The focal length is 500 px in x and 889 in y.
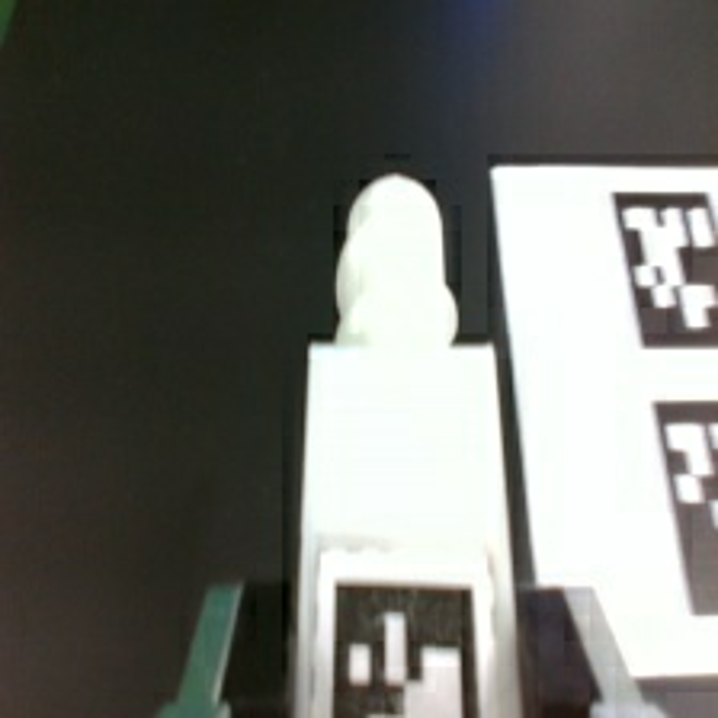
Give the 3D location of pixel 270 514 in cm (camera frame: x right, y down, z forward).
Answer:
(-3.4, 3.3, 18.5)

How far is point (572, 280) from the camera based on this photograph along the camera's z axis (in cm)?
22.1

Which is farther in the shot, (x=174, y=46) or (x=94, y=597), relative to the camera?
(x=174, y=46)

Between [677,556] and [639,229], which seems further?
[639,229]

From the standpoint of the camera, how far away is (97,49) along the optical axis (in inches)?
10.20

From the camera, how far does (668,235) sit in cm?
23.0

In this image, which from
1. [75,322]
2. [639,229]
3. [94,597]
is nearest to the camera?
[94,597]

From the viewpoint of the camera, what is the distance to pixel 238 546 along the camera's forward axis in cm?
18.1

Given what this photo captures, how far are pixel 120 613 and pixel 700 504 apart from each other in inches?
8.30

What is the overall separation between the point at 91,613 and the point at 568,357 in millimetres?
187

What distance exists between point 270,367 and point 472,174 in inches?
4.25

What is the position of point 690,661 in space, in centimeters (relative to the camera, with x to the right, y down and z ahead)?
(11.1, 5.9, 17.3)

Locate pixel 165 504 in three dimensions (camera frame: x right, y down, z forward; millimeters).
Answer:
(-73, 31, 185)

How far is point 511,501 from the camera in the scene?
0.189m

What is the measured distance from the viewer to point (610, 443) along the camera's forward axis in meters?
0.197

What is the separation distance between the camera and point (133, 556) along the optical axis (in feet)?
0.588

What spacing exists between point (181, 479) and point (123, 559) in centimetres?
2.4

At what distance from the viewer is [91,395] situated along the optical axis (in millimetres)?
197

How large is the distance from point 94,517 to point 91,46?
15.0 cm

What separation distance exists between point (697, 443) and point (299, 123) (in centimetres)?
18.8

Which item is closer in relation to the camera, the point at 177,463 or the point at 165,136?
the point at 177,463

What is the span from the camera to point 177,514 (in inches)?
7.25

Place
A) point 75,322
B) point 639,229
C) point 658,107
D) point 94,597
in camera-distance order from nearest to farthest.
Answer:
point 94,597, point 75,322, point 639,229, point 658,107
